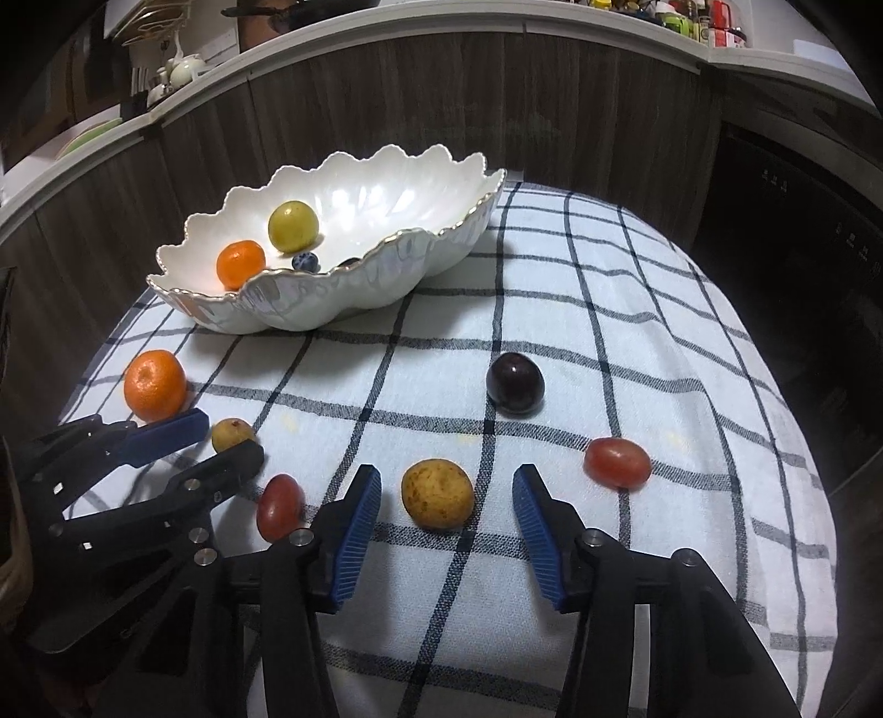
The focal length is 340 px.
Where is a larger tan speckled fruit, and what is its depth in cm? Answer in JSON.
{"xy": [436, 489], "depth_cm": 11.1}
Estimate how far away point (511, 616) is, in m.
0.095
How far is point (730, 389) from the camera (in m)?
0.144
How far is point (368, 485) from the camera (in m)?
0.108
